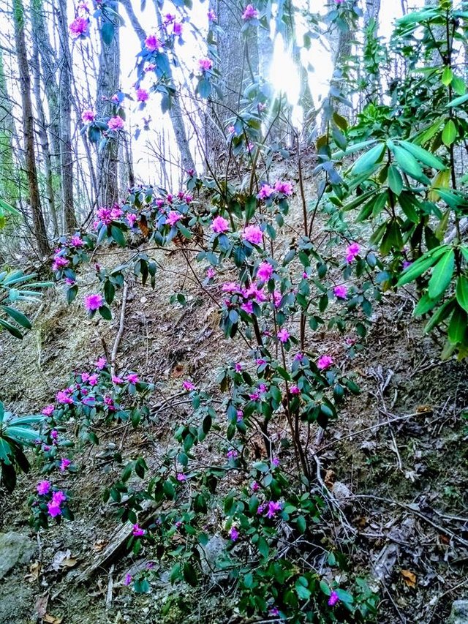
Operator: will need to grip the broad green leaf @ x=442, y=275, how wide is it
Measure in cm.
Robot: Approximately 4.2 centimetres.
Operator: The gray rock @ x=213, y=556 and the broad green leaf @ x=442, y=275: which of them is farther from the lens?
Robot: The gray rock.
